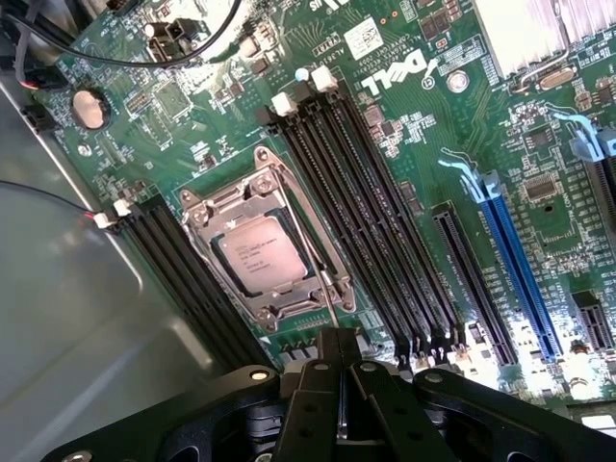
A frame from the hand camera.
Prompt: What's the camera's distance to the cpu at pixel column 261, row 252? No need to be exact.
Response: 21cm

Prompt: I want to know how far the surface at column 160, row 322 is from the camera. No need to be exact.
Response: 25cm

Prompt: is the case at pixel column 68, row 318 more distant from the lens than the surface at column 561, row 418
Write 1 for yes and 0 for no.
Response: 1

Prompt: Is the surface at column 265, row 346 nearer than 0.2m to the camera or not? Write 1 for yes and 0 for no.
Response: 0

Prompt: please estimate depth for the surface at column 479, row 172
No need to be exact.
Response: 16cm

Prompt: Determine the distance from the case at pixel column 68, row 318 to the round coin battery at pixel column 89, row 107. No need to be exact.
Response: 12cm

